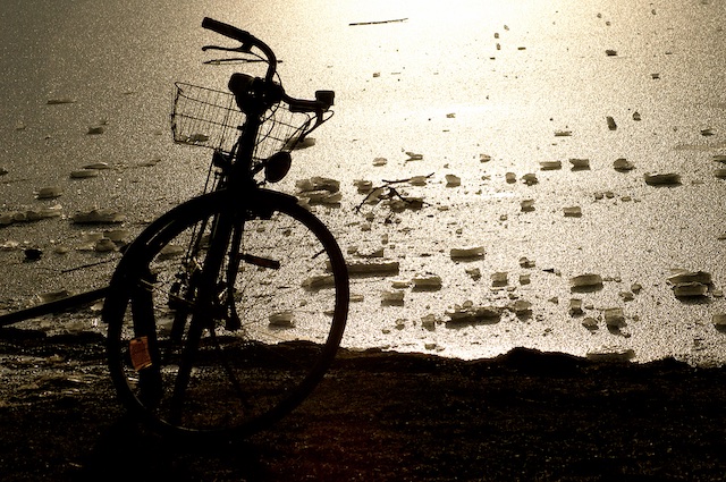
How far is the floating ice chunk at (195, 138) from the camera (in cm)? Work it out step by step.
Edge pixels: (183, 140), (209, 136)
Physical size ≈ 12.2 cm
Size in pixels = √((209 - 183)² + (140 - 136)²) = 26 px
Focal length ≈ 1150 px
Distance from the camera = focal length × physical size / size in pixels = 1150 × 12.2 / 26 = 539.6 cm
